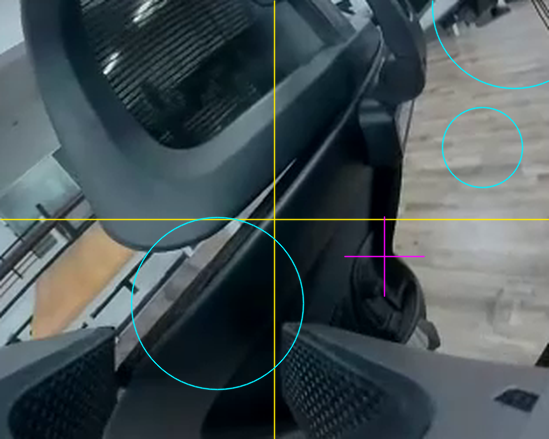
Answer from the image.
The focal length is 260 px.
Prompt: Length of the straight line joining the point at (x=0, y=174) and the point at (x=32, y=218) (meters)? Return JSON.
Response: {"estimate_m": 1.7}

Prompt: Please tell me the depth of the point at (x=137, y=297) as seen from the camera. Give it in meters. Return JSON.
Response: {"estimate_m": 1.9}

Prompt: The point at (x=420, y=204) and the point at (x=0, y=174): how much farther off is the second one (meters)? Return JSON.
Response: {"estimate_m": 2.5}

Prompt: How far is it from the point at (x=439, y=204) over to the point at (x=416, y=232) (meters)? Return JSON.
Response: {"estimate_m": 0.2}

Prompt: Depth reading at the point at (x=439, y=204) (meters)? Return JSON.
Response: {"estimate_m": 1.4}

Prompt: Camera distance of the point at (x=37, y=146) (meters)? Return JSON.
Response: {"estimate_m": 4.7}

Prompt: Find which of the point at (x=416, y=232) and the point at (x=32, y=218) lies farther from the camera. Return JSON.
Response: {"estimate": "point at (x=32, y=218)"}

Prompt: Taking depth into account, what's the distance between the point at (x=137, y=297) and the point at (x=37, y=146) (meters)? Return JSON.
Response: {"estimate_m": 6.1}

